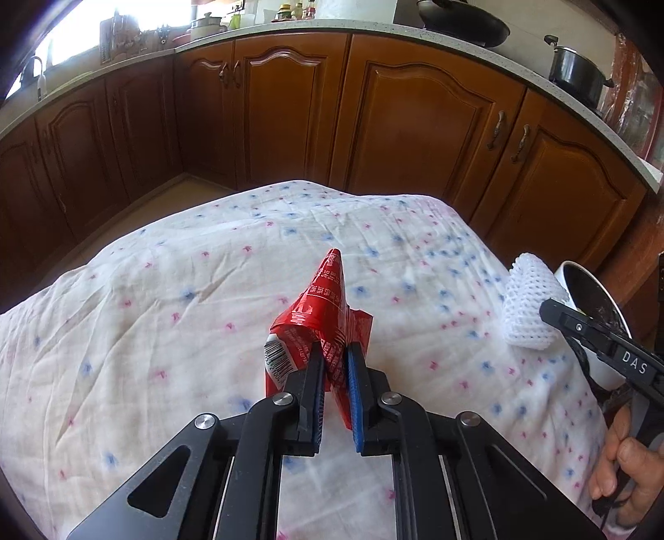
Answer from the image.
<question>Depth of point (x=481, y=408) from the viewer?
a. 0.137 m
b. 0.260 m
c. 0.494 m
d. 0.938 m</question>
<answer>a. 0.137 m</answer>
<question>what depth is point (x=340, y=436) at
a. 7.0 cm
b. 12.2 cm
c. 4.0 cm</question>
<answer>b. 12.2 cm</answer>
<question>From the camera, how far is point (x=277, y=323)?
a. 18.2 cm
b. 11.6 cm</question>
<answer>b. 11.6 cm</answer>
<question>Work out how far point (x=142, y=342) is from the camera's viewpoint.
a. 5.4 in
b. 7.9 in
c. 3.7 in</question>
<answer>a. 5.4 in</answer>
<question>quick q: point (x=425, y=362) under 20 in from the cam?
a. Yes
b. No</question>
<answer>a. Yes</answer>
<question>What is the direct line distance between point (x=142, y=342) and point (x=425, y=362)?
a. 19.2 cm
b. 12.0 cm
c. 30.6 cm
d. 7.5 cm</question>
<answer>a. 19.2 cm</answer>
